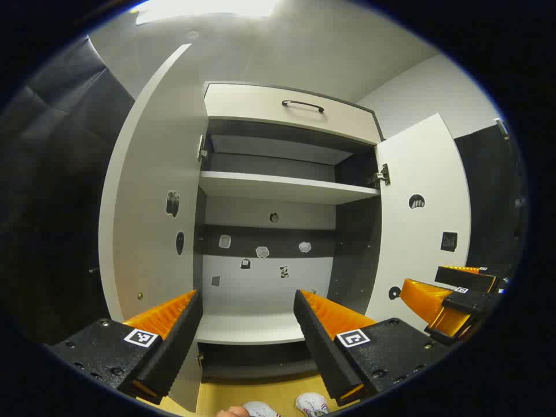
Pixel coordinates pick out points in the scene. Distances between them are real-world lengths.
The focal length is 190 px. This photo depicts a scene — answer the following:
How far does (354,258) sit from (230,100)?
578 mm

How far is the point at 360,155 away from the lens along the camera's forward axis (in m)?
0.52

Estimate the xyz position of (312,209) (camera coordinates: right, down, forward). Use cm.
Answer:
(11.7, 0.3, 61.8)

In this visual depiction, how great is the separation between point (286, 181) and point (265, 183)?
0.05 m

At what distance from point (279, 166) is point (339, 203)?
9.72 inches

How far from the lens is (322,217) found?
2.042ft

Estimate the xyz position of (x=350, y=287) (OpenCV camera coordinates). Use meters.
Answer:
(0.227, 0.265, 0.485)

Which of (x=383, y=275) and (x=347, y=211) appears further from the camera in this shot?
(x=347, y=211)

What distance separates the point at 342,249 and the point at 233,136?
1.693ft

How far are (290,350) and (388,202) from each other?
0.58 meters

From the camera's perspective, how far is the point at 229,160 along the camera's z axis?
0.59 m

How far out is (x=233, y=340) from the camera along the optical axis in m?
0.33

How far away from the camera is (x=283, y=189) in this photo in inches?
17.55

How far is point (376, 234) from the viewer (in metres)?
0.43

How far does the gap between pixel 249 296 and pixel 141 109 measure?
0.60 metres

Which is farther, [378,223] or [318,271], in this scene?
[318,271]

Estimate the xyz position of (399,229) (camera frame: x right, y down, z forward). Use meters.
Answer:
(0.284, 0.052, 0.361)

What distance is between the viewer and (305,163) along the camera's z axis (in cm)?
63.5

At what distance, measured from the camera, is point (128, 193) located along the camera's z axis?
0.304 feet

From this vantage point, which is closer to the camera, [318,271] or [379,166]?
[379,166]

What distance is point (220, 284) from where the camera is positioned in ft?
1.71
